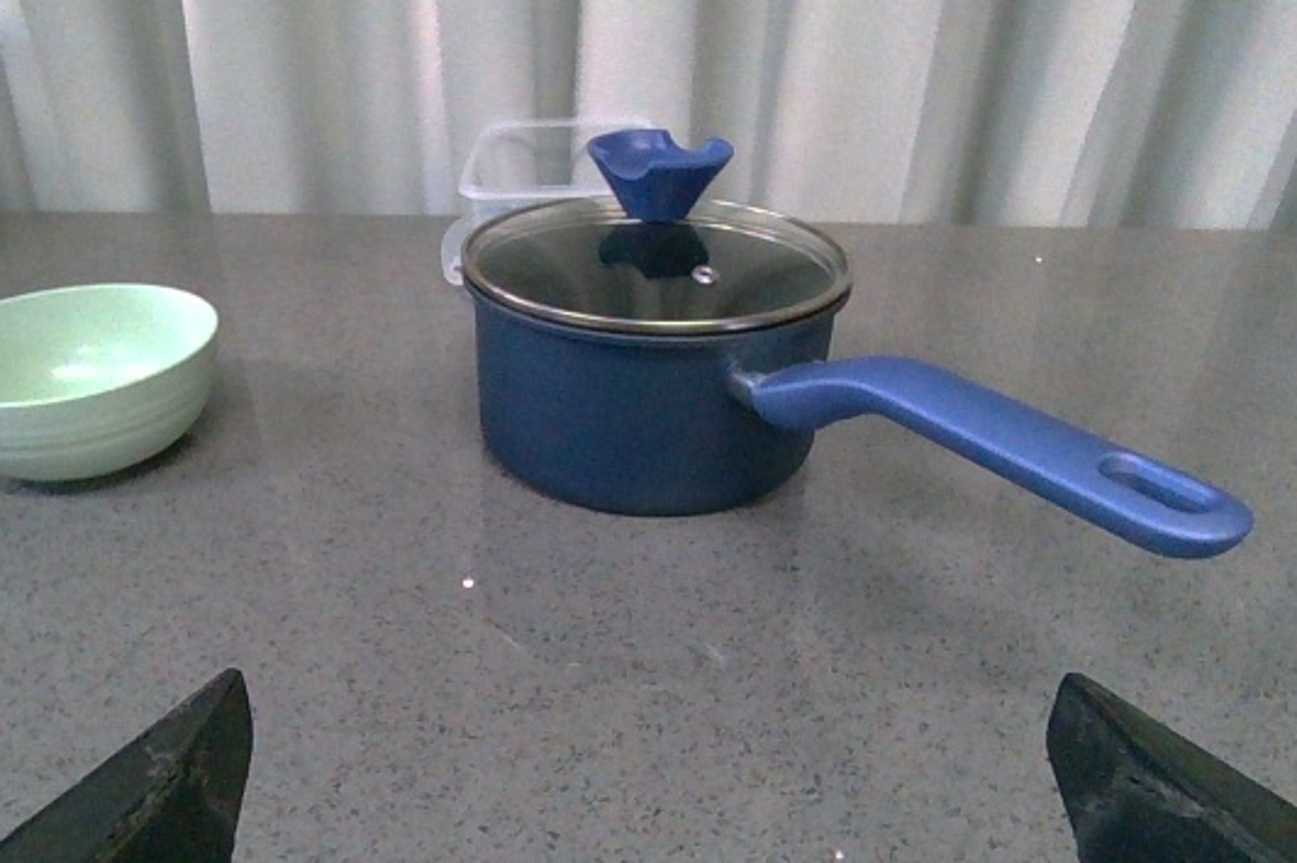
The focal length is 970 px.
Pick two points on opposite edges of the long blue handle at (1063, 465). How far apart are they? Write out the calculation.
Real size ≈ 15.5 cm
Opposite edges: (780, 370), (1249, 528)
Size in pixels = √((1249 - 780)² + (528 - 370)²) = 495 px
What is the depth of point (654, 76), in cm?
74.0
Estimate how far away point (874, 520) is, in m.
0.41
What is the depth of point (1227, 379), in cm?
53.9
